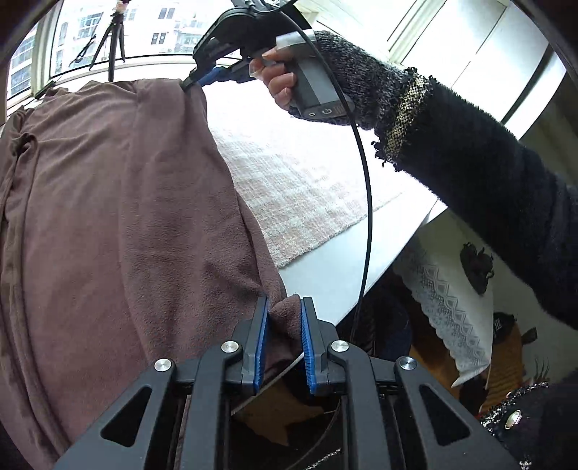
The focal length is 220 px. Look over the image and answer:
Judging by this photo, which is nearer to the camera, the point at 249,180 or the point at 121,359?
the point at 121,359

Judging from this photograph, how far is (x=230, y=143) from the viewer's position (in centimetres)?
28.8

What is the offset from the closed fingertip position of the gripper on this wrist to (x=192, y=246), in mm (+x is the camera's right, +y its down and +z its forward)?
(-69, -33, 25)

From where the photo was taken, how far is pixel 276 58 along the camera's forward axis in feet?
0.45

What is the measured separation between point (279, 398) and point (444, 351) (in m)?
0.70

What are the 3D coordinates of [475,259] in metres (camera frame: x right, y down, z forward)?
(0.881, 0.069, 0.770)

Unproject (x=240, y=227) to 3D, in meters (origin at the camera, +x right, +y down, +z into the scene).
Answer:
(-0.037, -0.014, 0.177)

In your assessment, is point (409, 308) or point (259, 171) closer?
point (259, 171)

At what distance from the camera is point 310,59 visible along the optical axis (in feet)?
0.43

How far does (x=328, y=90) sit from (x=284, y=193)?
0.15 metres

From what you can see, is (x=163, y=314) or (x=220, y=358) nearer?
(x=220, y=358)

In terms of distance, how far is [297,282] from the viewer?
207mm

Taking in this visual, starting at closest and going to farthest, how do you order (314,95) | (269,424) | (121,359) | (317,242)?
(121,359) → (314,95) → (317,242) → (269,424)

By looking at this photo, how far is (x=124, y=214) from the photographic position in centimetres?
14.2

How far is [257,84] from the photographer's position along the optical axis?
1.676ft

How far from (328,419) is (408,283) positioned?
56.6 centimetres

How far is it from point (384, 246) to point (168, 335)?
29.0 centimetres

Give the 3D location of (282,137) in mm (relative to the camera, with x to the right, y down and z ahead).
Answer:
(-7, -186, 359)

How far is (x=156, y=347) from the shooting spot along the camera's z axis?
10.6 cm

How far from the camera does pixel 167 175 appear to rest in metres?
0.17

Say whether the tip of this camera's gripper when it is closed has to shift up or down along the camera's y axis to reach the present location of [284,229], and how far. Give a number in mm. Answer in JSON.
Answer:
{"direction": "up", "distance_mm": 51}

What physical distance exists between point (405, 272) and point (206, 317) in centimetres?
81.5

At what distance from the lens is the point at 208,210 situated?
17.6 cm

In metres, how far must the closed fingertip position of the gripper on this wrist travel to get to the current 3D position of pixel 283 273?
0.07

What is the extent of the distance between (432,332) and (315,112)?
36.48 inches

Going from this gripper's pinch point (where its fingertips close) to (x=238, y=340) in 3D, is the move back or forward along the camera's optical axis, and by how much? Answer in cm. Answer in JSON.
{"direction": "back", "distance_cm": 4.9}

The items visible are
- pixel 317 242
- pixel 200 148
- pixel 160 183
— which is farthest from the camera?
pixel 317 242
